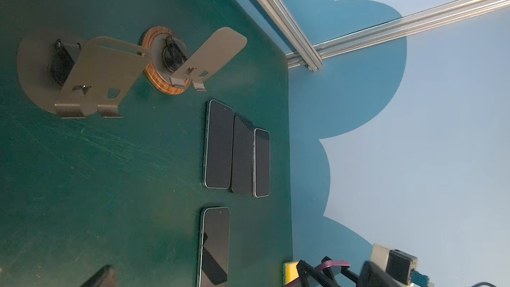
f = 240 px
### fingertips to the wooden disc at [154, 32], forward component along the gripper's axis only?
29.7 centimetres

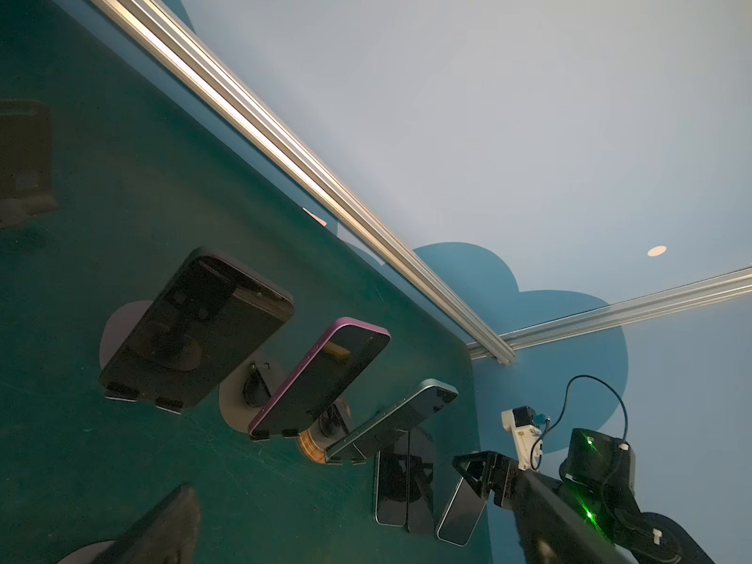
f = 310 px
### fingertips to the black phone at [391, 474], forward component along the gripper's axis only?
25.9 centimetres

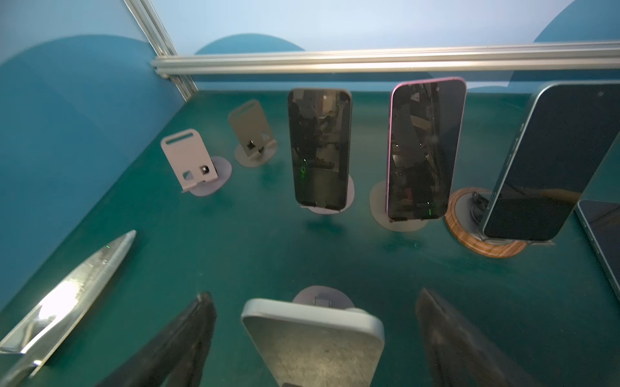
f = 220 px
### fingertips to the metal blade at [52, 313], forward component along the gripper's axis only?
10.9 centimetres

